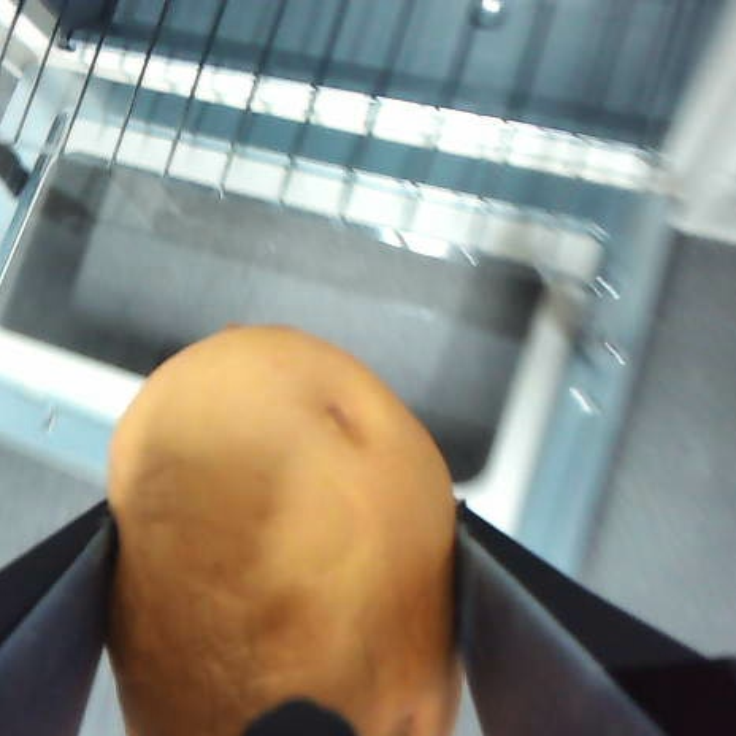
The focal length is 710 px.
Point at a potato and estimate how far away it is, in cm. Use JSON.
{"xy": [286, 548], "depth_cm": 9.9}
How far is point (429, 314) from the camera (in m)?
0.315
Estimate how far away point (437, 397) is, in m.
0.308
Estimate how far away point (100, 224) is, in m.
0.363
